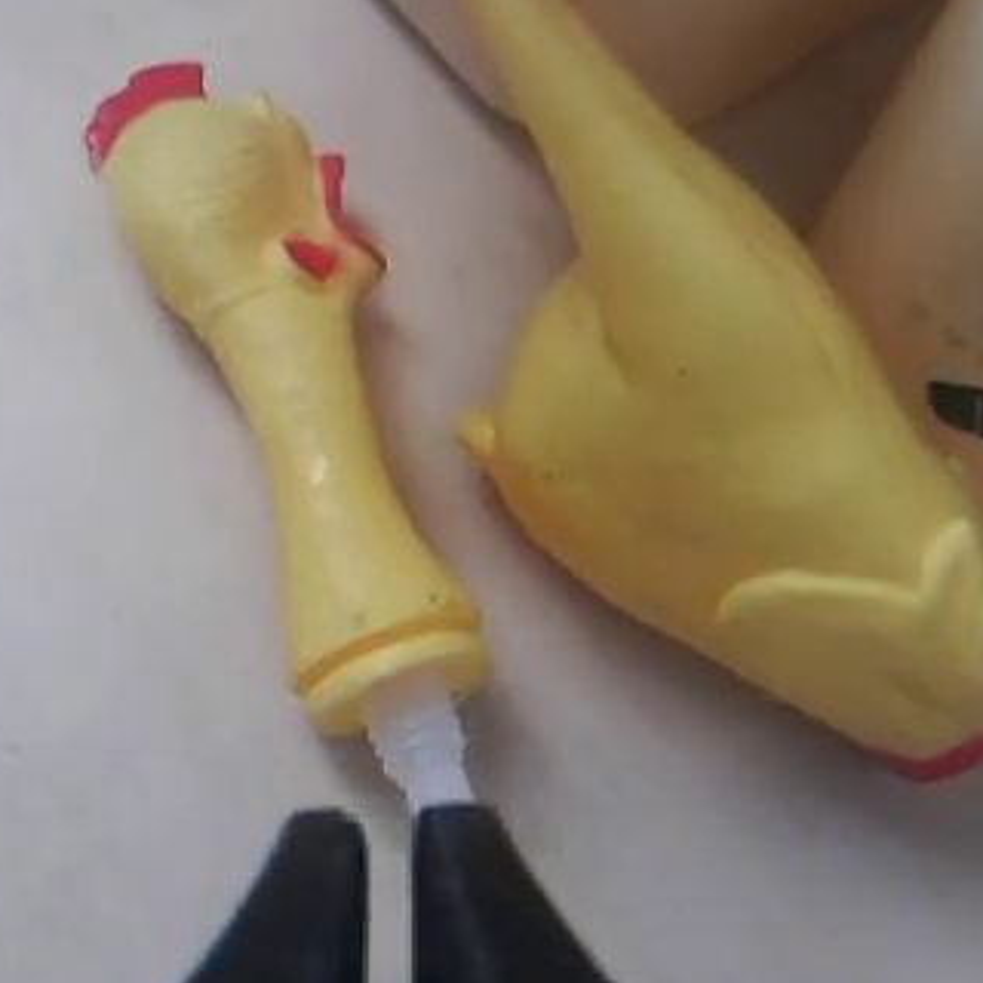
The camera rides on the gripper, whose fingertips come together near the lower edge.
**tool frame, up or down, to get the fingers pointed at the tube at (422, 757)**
down

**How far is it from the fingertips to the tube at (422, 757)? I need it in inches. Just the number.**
7

